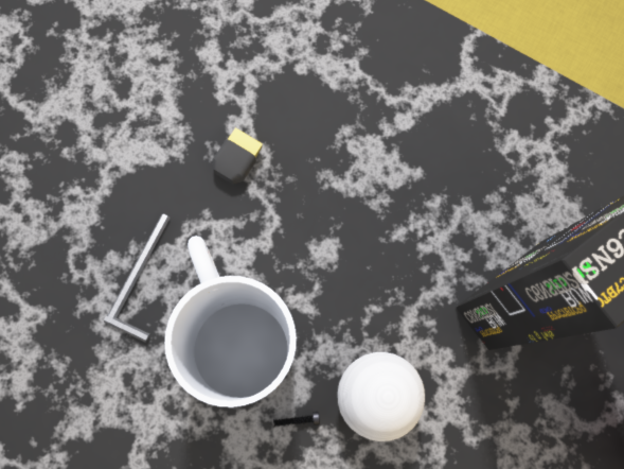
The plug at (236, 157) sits 18 in from the camera.
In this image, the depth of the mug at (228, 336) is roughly 17 in.
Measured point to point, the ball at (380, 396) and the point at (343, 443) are 3 in apart.
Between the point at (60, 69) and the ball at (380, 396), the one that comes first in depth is the ball at (380, 396).
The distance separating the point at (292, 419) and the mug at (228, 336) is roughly 3 in.
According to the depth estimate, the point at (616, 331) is 18 in from the camera.
